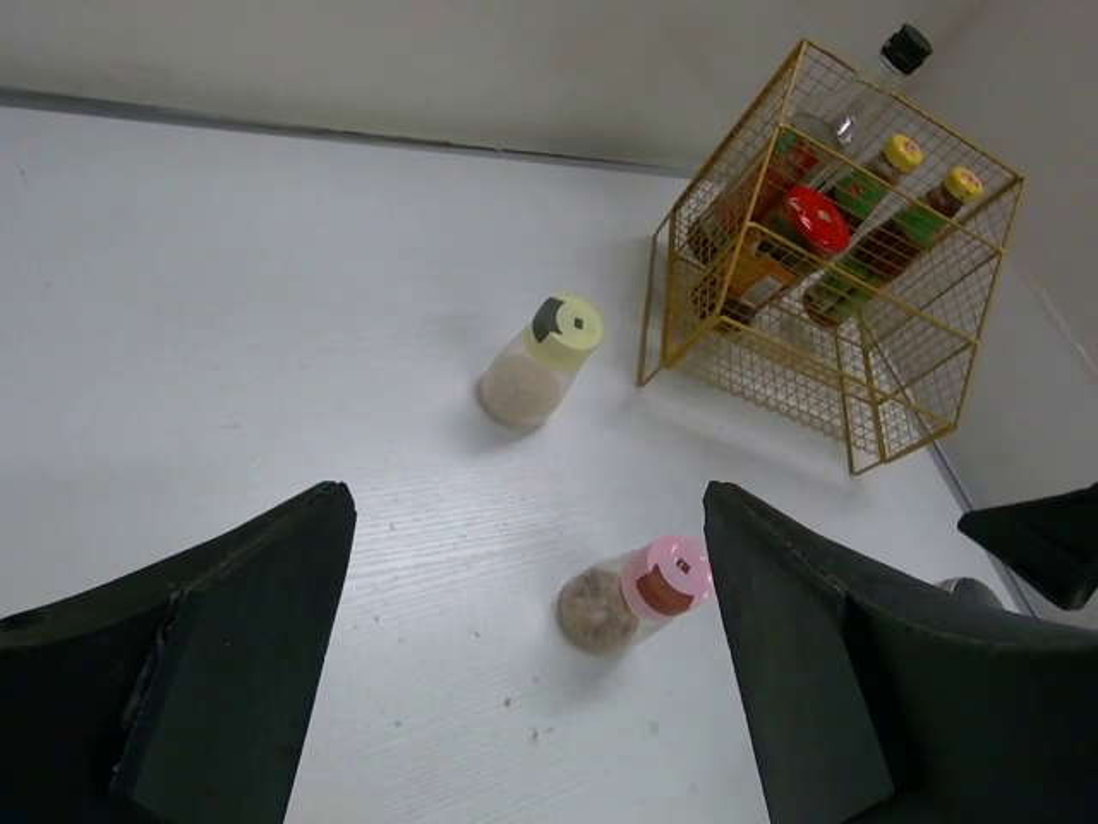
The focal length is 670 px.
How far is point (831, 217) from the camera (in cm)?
54.4
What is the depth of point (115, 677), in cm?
6.8
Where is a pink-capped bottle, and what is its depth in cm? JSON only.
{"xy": [623, 584], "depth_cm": 41.1}
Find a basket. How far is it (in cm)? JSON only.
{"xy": [851, 399], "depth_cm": 72.4}
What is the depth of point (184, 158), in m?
0.514
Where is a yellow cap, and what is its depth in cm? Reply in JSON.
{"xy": [561, 335], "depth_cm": 44.8}
